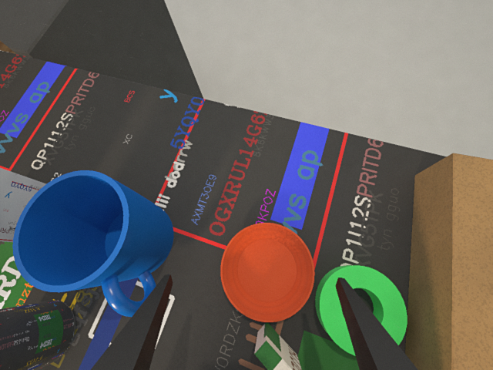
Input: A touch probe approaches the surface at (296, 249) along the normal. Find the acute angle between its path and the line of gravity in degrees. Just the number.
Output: 44
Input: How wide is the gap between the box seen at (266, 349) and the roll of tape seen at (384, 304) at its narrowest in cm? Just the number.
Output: 3
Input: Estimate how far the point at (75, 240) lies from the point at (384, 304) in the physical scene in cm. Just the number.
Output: 26
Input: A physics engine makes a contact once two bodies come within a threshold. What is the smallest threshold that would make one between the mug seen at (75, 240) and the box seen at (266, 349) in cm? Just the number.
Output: 8
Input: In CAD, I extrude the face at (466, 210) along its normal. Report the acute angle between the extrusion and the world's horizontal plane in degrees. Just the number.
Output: 90
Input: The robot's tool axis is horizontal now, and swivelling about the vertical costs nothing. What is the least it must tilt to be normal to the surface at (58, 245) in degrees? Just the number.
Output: 2
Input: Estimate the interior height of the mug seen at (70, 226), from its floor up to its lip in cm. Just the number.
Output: 8
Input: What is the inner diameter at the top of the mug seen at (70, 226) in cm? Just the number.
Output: 7
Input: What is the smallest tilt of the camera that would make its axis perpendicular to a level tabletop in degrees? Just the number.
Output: 19
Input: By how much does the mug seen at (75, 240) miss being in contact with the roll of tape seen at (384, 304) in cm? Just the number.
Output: 13
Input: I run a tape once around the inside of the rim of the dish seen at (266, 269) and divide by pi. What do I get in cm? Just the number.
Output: 8
